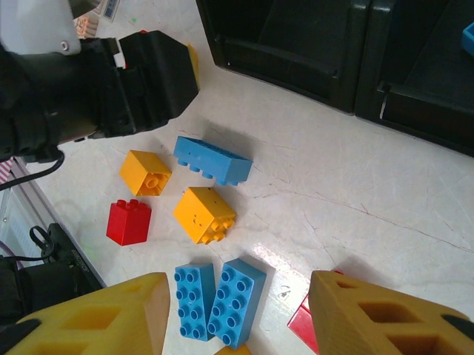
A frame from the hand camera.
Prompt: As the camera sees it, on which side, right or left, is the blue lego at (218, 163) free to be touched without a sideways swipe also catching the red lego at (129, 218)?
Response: right

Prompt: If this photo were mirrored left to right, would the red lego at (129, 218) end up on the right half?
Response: yes

